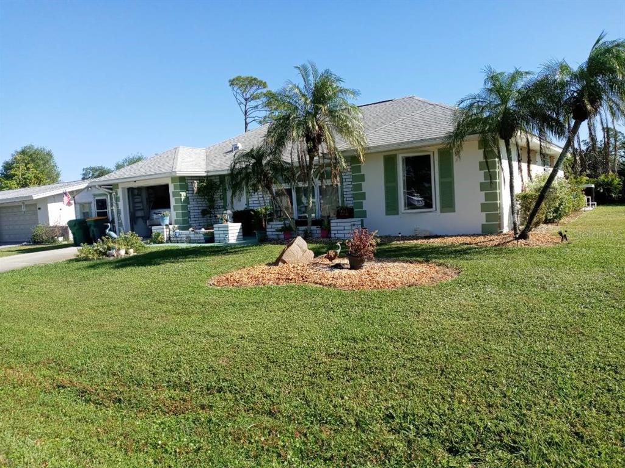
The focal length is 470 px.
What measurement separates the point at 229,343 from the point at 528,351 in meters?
3.12

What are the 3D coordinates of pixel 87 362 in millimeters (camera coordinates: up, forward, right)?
(-1387, 5096, -2431)

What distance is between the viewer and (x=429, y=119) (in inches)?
588

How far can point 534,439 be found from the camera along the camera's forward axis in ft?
10.4

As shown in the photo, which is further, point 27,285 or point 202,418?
point 27,285

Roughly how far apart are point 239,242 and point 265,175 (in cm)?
316

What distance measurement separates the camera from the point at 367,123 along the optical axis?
1760 cm

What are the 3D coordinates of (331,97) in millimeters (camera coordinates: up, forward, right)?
(3550, 12281, 493)

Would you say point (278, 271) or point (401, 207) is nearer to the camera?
point (278, 271)

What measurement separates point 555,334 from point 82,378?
15.7 feet

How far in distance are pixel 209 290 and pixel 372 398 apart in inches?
197

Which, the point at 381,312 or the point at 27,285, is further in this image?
the point at 27,285

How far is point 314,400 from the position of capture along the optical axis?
12.8 feet

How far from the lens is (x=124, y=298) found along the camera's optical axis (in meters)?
8.13

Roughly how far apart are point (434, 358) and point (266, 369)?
5.29 ft

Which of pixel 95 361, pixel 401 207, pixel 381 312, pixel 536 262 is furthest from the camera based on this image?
pixel 401 207

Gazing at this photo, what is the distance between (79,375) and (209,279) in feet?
15.3

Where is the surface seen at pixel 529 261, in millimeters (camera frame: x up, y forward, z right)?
(-506, 8690, 3997)

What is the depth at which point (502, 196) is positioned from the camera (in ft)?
44.4

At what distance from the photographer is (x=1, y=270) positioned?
13.6 meters

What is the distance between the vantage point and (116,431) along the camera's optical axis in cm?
368

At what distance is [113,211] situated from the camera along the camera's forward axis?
2117 cm

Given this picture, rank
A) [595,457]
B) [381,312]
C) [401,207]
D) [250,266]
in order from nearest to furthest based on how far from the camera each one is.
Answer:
[595,457] < [381,312] < [250,266] < [401,207]
